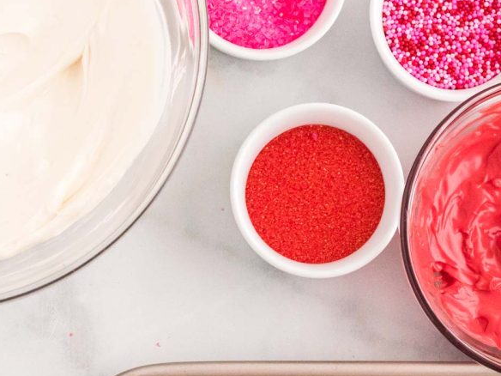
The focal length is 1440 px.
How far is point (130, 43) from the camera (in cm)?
52.7
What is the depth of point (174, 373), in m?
0.58
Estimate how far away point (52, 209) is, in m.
0.52
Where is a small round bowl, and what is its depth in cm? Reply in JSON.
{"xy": [351, 127], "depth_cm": 57.6}
